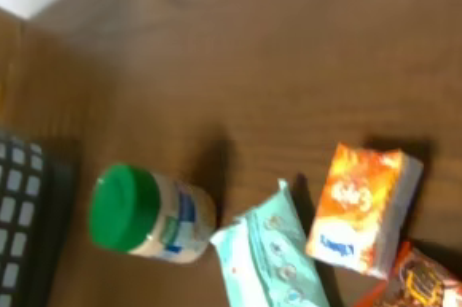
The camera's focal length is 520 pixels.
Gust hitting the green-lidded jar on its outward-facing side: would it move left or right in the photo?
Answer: Right.
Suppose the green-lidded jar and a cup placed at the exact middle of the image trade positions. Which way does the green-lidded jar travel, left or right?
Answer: Right.
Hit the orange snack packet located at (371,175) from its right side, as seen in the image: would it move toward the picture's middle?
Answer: Yes.
